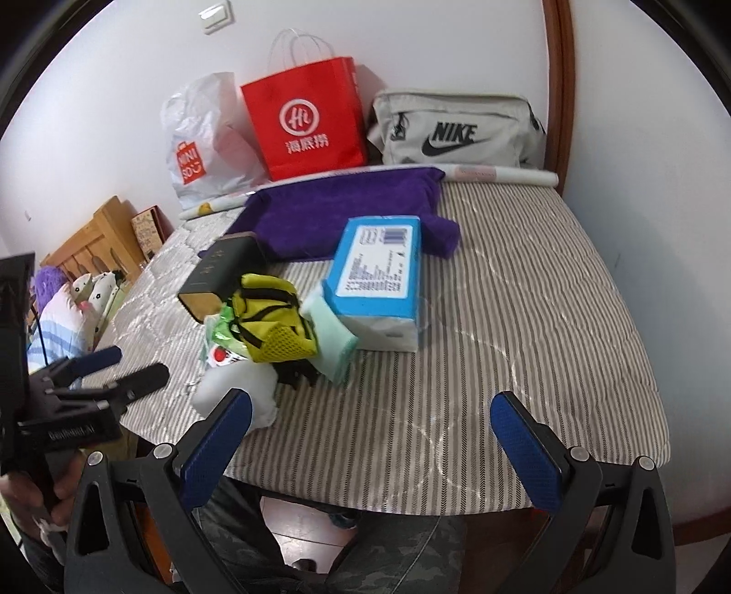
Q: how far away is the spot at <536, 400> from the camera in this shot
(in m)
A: 0.225
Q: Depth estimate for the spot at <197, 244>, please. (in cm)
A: 51.1
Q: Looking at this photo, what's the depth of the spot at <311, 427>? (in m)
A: 0.242
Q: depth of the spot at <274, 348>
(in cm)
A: 22.6
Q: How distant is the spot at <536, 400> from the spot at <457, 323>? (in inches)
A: 4.6
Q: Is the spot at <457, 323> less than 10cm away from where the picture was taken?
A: no
